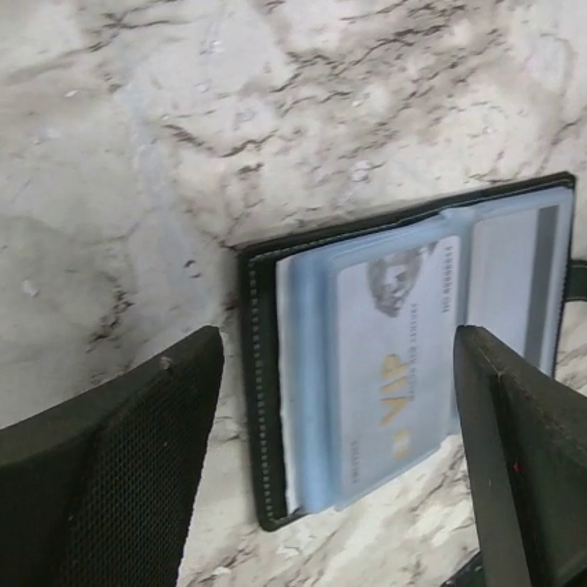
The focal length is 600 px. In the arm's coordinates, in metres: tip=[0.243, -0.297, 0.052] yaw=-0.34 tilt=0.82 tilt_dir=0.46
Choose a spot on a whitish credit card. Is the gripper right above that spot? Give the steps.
Whitish credit card: pixel (396, 290)
Going straight down, the gripper lands at: (275, 300)
Offset right in the image ≈ 0.041 m
Offset up in the image ≈ -0.005 m
Image right, in the arm's axes = (cos(yaw), sin(yaw)) = (cos(-0.34), sin(-0.34)) = (0.943, -0.333)
Image up, in the arm's axes = (-sin(yaw), cos(yaw)) = (0.333, 0.943)
Move = offset right × image right + offset up × image up = 0.041 × (0.943, -0.333) + (-0.005) × (0.333, 0.943) = (0.037, -0.018) m
New position = tip + move = (0.243, -0.297) + (0.037, -0.018) = (0.280, -0.315) m
Distance to move = √(0.037² + (-0.018)²) = 0.041 m
Lined up (within 0.02 m)? 0.041 ≥ 0.02, so no
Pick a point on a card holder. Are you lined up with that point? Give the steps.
Card holder: pixel (256, 256)
Going straight down, the gripper lands at: (275, 300)
Offset right in the image ≈ -0.003 m
Offset up in the image ≈ 0.013 m
Image right, in the arm's axes = (cos(yaw), sin(yaw)) = (cos(-0.34), sin(-0.34)) = (0.943, -0.333)
Image up, in the arm's axes = (-sin(yaw), cos(yaw)) = (0.333, 0.943)
Move = offset right × image right + offset up × image up = -0.003 × (0.943, -0.333) + 0.013 × (0.333, 0.943) = (0.002, 0.013) m
New position = tip + move = (0.243, -0.297) + (0.002, 0.013) = (0.245, -0.284) m
Distance to move = √(0.002² + 0.013²) = 0.013 m
Lined up (within 0.02 m)? 0.013 < 0.02, so yes
